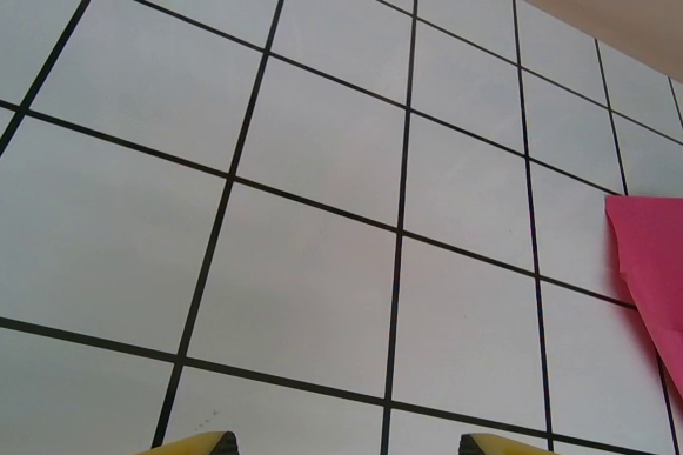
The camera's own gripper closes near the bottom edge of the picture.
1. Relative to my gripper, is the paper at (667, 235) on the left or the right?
right
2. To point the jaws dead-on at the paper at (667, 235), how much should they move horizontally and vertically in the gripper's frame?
25.0 centimeters to the right; 5.3 centimeters down
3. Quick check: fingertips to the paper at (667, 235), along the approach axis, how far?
27.1 centimeters
